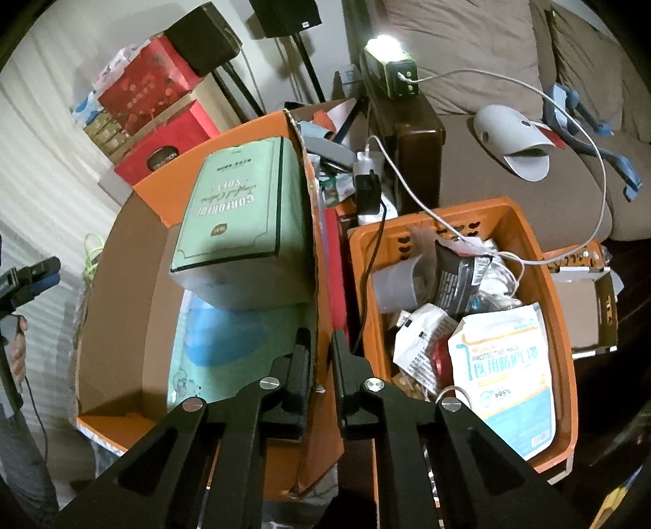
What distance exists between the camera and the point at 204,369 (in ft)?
0.623

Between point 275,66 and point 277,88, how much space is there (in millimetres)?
112

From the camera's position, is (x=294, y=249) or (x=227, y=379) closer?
(x=294, y=249)

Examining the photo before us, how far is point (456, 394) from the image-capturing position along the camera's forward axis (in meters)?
0.176

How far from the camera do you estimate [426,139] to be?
310mm

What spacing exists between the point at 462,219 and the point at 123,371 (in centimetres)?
45.4

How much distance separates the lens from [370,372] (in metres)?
0.088

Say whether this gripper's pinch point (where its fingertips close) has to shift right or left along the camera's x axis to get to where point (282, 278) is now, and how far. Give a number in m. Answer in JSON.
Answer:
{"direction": "left", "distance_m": 0.024}

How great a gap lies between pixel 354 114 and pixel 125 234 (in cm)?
60.3

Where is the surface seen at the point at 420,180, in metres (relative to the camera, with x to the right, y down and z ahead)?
(0.167, -0.149, 0.370)

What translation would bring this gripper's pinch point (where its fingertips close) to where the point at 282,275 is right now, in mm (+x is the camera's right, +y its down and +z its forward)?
(-24, -33, 27)

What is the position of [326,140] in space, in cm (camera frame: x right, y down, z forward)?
(1.7, -31.0, 54.1)

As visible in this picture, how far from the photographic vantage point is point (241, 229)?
14.6cm

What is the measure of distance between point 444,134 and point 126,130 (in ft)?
2.845

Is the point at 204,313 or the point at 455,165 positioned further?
the point at 455,165

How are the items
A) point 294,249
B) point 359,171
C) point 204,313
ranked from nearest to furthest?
point 294,249, point 204,313, point 359,171

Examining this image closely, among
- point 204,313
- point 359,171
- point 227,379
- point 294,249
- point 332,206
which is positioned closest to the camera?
point 294,249

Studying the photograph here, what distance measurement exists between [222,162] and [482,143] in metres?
0.584

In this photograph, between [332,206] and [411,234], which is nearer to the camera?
[411,234]

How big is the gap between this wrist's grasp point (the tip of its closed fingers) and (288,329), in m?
0.070

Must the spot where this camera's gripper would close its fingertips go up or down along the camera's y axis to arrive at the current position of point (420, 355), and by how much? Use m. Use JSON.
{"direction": "down", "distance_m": 0.050}

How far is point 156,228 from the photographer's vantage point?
307 millimetres

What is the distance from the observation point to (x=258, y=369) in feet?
0.598

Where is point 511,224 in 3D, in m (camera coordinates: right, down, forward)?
(0.259, -0.063, 0.260)

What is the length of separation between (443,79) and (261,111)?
0.629 meters

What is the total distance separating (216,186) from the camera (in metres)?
0.171

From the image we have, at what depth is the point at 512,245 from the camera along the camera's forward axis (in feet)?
0.872
